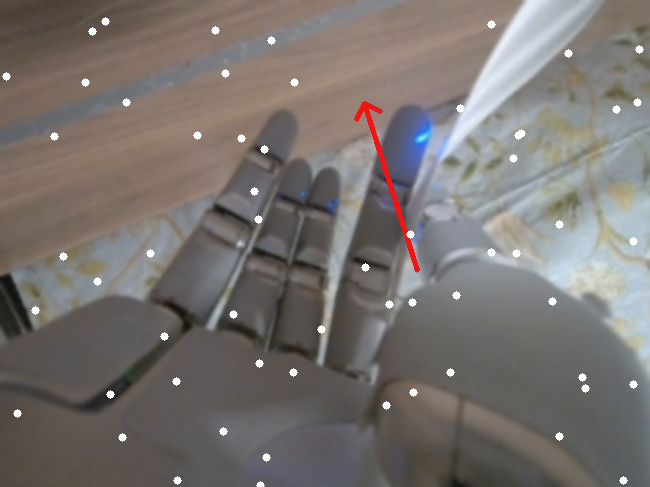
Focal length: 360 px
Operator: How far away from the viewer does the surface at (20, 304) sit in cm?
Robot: 48.7 centimeters
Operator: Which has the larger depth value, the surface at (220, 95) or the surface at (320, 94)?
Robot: the surface at (320, 94)
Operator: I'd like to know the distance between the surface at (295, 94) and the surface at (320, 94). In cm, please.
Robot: 3.5 centimeters
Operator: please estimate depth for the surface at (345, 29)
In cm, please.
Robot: 31.5 centimeters
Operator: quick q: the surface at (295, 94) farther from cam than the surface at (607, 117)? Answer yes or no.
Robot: no
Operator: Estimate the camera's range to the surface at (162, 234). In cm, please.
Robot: 51.6 centimeters
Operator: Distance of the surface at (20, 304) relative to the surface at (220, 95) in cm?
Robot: 42.3 centimeters
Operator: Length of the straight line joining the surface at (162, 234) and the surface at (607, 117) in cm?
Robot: 69.3 centimeters
